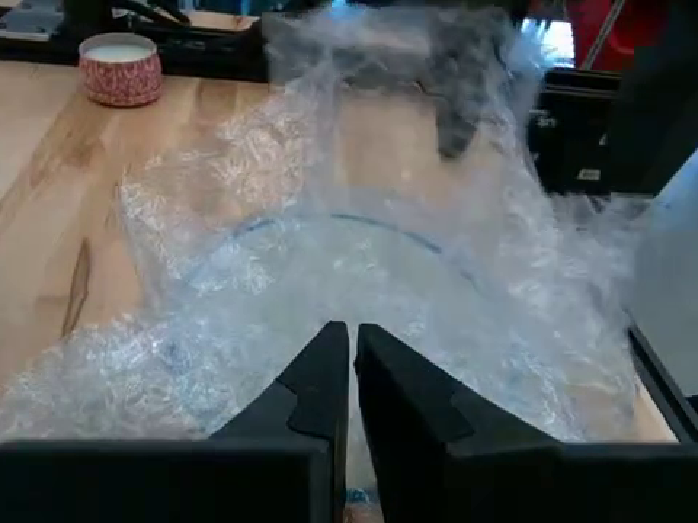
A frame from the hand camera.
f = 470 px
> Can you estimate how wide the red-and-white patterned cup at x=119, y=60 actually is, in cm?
Somewhere near 4.7 cm.
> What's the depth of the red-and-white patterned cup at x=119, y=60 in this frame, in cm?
It's 28.5 cm away.
